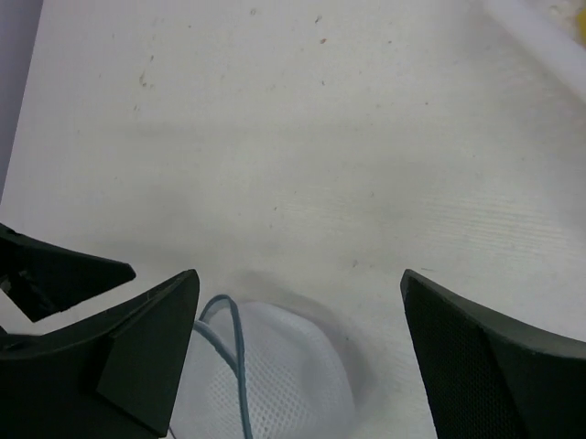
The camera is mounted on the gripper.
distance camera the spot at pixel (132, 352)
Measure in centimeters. 9.1 centimeters.
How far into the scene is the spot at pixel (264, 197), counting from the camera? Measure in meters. 0.376 meters.
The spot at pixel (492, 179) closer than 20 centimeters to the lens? No.
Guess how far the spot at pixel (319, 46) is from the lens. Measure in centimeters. 36.8 centimeters.
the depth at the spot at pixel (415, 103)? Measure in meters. 0.318 meters.
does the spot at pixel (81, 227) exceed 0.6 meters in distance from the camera No.
